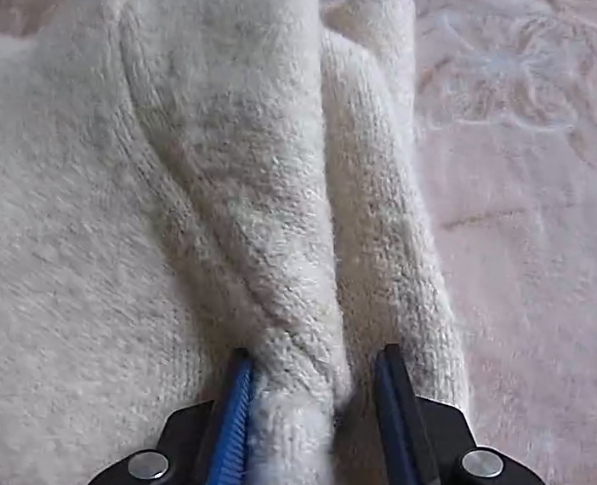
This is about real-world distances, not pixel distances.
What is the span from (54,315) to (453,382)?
0.112 metres

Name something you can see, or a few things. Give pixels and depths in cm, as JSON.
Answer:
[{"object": "garment", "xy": [252, 209], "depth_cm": 13.0}]

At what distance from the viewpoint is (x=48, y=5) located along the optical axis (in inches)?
14.82

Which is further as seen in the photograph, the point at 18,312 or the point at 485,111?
the point at 485,111

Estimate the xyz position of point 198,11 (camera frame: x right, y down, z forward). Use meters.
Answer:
(-0.033, -0.075, 0.158)

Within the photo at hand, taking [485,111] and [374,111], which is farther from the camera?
[485,111]

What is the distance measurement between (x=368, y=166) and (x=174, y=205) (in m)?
0.053

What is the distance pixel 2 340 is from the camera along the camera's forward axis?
14.3 centimetres

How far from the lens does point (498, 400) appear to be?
128 mm

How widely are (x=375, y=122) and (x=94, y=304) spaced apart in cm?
9.3

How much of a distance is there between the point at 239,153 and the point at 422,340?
0.215 feet

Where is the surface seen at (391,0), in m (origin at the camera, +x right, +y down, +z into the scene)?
(0.035, -0.093, 0.186)

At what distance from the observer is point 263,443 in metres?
0.110

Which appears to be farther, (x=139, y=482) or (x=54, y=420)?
(x=54, y=420)

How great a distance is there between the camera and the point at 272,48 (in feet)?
0.470

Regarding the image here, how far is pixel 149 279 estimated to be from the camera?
0.139m

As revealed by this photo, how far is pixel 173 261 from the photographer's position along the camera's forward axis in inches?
5.45

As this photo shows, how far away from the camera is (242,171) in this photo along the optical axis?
133mm
